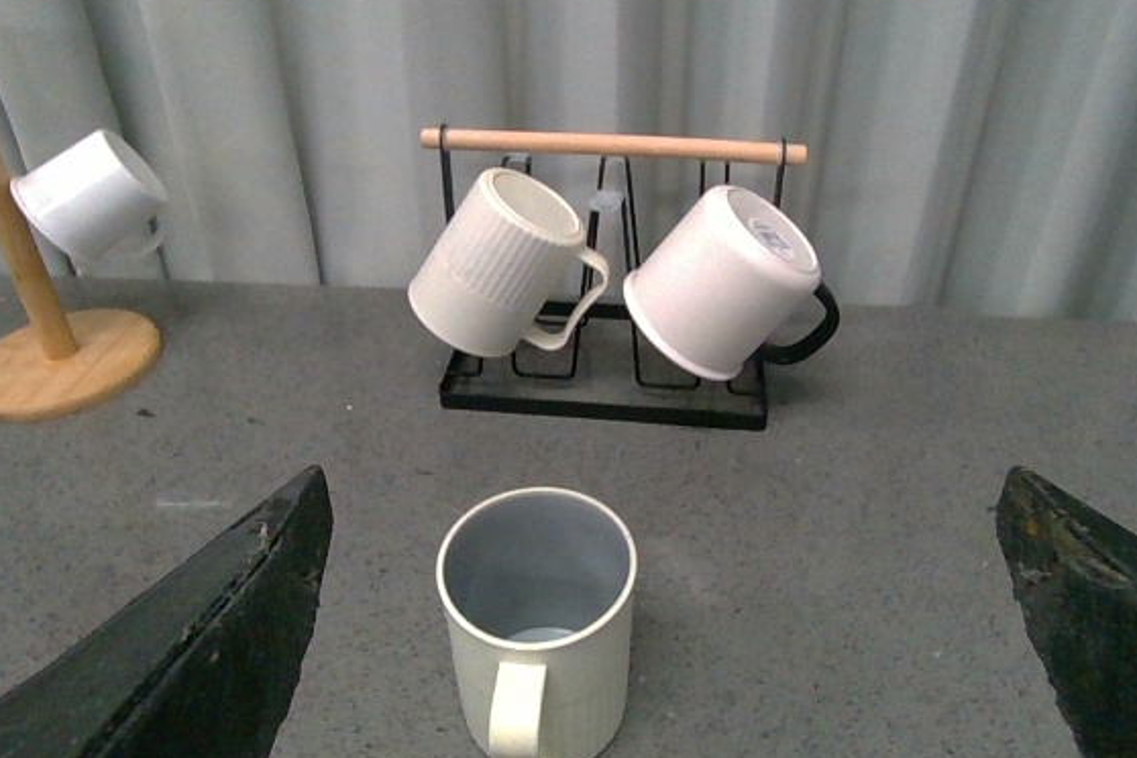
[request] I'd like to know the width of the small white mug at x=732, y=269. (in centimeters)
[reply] Maybe 11.0 centimeters.
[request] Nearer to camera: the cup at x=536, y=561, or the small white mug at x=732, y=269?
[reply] The cup sits closer.
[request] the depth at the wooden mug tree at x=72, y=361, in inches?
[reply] Estimated at 23.4 inches.
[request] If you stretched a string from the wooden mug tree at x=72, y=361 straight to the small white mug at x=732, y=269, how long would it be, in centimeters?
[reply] I get 48.5 centimeters.
